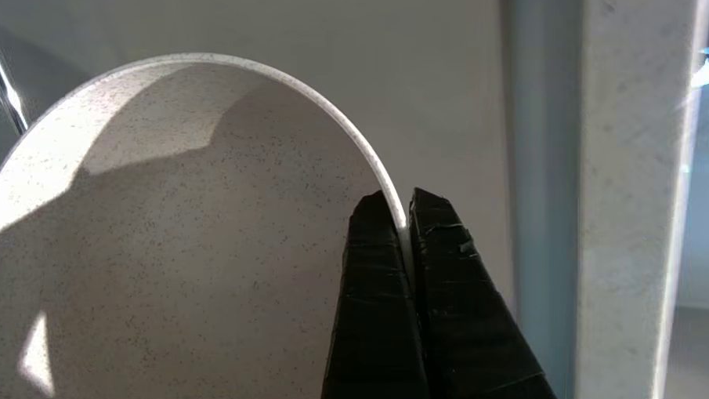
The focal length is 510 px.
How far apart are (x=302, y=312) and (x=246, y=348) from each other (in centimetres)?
2.5

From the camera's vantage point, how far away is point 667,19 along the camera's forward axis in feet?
0.591

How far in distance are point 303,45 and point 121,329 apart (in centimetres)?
15.5

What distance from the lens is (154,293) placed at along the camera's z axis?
0.610 feet

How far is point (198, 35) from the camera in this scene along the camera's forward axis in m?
0.280

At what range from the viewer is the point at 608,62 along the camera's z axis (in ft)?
0.644

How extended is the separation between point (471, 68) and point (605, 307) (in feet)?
0.429

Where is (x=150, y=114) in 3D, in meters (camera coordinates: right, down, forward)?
(-0.066, -0.027, 0.167)

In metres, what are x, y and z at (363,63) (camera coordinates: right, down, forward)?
(0.004, -0.064, 0.246)

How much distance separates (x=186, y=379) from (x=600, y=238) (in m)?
0.185

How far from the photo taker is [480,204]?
0.252 metres

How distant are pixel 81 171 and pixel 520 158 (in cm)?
18.0

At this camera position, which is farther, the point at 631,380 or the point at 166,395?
the point at 631,380

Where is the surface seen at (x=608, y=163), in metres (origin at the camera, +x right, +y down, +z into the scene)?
(0.107, -0.015, 0.212)

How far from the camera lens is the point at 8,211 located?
16.2 centimetres

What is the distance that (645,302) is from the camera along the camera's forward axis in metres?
0.227

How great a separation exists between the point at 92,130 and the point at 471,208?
6.71 inches

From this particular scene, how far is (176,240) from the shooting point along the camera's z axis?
0.186 m

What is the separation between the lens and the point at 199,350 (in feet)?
0.601

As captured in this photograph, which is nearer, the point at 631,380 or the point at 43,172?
the point at 43,172
